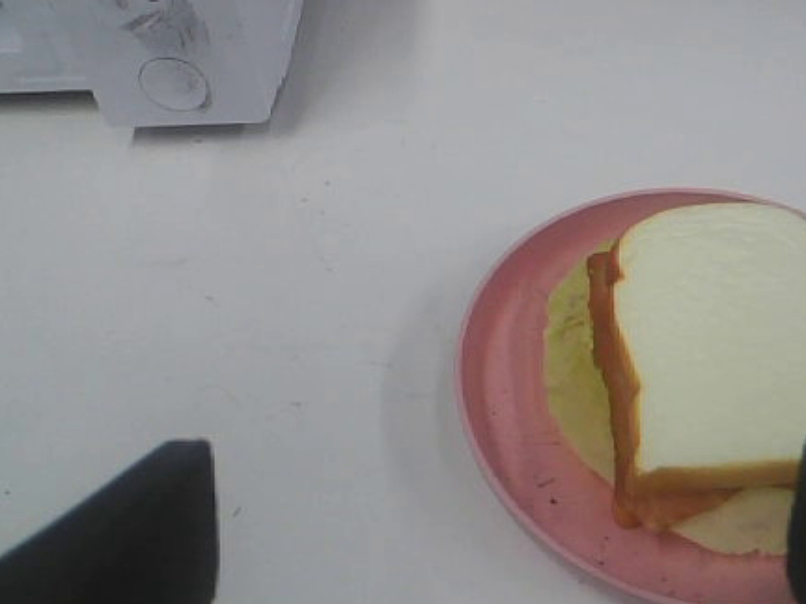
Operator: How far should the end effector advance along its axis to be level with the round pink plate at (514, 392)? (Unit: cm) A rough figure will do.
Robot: 26
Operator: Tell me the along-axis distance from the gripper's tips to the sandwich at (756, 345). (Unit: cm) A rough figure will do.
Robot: 23
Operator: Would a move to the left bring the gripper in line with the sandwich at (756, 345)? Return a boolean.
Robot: false
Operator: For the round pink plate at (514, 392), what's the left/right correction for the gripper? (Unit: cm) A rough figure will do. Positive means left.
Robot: -1
